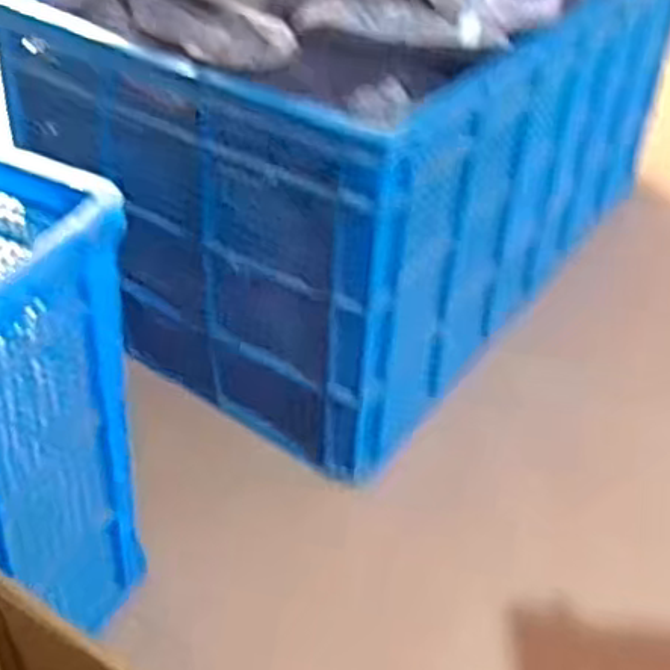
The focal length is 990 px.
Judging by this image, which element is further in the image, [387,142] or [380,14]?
[380,14]

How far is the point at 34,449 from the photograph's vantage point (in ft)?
2.954

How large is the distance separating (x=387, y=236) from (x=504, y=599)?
1.457 feet

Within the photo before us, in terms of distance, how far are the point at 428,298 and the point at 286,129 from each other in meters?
0.332

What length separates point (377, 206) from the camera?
102.9 cm

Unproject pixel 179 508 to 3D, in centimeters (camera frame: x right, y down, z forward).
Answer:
(-20.0, 21.9, 128.6)

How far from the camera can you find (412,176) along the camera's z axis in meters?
1.046

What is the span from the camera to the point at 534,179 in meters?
1.422

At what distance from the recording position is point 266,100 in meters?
1.036

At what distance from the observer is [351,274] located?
1114 mm

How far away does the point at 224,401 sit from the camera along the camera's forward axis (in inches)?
54.01

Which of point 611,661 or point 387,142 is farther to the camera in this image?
point 611,661

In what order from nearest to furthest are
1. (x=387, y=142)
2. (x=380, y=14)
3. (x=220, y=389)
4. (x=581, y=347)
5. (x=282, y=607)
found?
(x=387, y=142), (x=380, y=14), (x=282, y=607), (x=220, y=389), (x=581, y=347)

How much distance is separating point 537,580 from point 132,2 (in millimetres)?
834

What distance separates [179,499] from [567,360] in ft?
2.027

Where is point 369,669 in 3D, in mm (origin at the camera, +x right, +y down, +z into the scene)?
(37, 379, 1199)

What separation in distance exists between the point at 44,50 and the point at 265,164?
37.3cm

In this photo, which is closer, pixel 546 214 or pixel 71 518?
pixel 71 518

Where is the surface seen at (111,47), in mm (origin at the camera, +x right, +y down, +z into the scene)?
(-275, -353, 1168)

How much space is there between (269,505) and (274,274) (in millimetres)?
315

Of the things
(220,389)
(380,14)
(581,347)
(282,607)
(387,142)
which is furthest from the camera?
(581,347)

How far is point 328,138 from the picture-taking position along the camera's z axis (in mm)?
1021

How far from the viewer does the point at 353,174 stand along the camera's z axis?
1028 millimetres
